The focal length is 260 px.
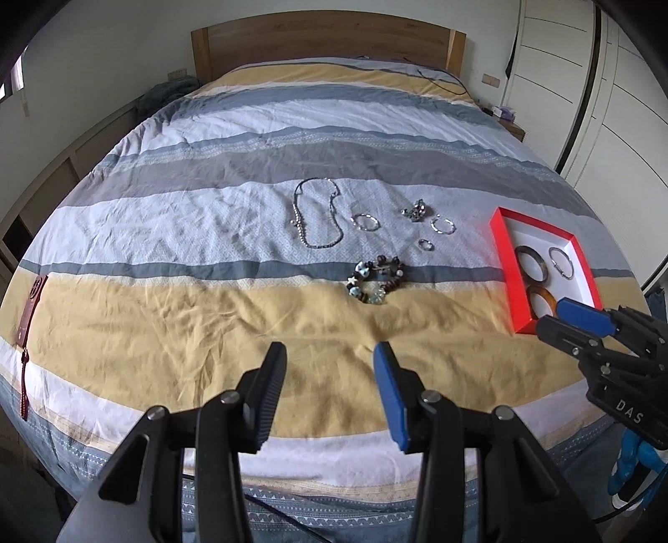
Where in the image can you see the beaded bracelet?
(376, 281)

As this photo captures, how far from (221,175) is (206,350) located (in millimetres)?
350

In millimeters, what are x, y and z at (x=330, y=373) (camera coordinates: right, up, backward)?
(0, -86, -227)

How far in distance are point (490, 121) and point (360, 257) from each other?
113.8 centimetres

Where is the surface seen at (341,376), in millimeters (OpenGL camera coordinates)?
(10, -88, -226)

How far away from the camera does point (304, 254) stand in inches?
12.28

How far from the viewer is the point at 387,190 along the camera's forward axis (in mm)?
397

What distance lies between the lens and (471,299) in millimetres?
287

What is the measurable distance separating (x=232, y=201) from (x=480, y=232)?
40.1 cm

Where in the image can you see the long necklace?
(317, 217)

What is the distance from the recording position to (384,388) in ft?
0.290

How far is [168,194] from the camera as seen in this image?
0.400 metres

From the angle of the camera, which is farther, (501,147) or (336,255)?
(501,147)

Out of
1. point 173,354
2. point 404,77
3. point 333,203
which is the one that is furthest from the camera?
point 404,77

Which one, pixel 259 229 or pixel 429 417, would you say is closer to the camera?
pixel 429 417

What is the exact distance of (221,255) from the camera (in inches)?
12.21

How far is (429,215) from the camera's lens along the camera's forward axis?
14.84 inches

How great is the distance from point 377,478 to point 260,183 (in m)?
0.441

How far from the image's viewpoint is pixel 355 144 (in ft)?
1.636
